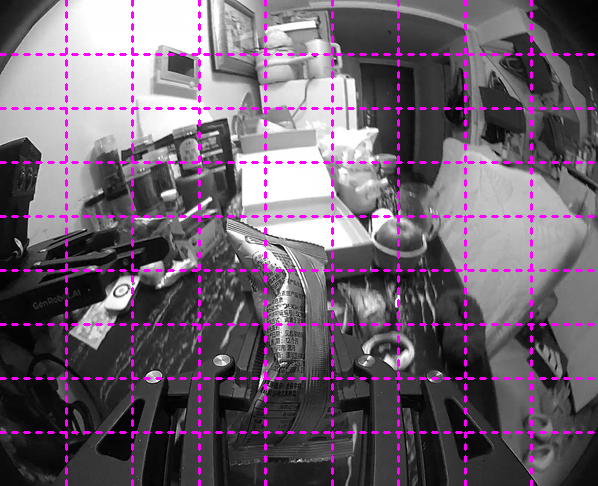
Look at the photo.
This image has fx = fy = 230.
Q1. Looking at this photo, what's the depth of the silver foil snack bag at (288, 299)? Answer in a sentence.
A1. The silver foil snack bag at (288, 299) appears at a camera distance of 9 centimeters.

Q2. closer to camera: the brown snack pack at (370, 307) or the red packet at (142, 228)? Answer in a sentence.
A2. Between the red packet at (142, 228) and the brown snack pack at (370, 307), the nearer to the camera turns out to be the red packet.

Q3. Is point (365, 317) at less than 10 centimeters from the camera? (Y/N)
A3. N

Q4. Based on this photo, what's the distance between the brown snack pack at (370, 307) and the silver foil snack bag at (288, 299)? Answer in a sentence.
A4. The distance from the brown snack pack at (370, 307) to the silver foil snack bag at (288, 299) is 19 centimeters.

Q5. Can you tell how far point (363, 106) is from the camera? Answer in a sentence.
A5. Looking through the camera, point (363, 106) is about 313 centimeters away.

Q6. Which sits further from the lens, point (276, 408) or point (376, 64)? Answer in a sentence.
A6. Out of point (376, 64) and point (276, 408), the one further from the camera is point (376, 64).

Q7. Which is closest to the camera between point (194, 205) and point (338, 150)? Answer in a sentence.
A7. Looking at point (194, 205) and point (338, 150), the camera sits closer to point (194, 205).

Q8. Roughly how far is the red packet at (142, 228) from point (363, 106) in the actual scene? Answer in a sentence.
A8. A straight line from the red packet at (142, 228) to point (363, 106) would be 407 centimeters long.

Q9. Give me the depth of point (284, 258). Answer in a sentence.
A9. The camera is separated from point (284, 258) by 11 centimeters.

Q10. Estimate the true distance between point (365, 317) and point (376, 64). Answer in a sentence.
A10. Measured in 3D, the distance from point (365, 317) to point (376, 64) is 415 centimeters.

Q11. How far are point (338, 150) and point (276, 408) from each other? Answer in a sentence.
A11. Going straight from point (338, 150) to point (276, 408) covers 64 centimeters.

